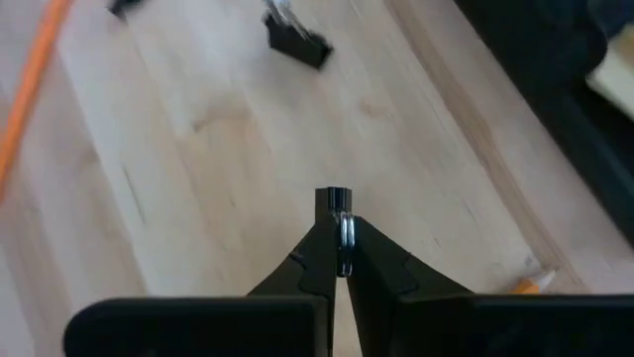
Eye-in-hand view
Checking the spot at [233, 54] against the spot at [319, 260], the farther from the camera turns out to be the spot at [233, 54].
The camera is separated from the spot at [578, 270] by 5.5 inches.
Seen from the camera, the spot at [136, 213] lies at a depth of 6.8 inches.
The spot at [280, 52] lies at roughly 6.8 inches from the camera.
